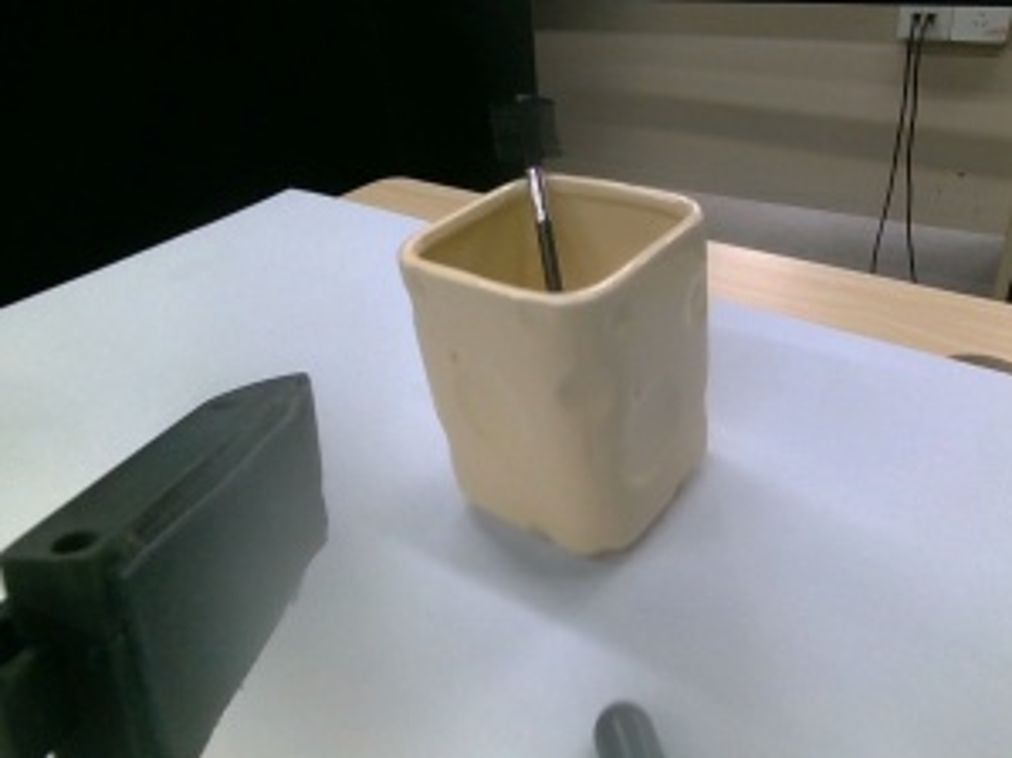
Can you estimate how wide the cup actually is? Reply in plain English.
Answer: Just about 9.4 centimeters.
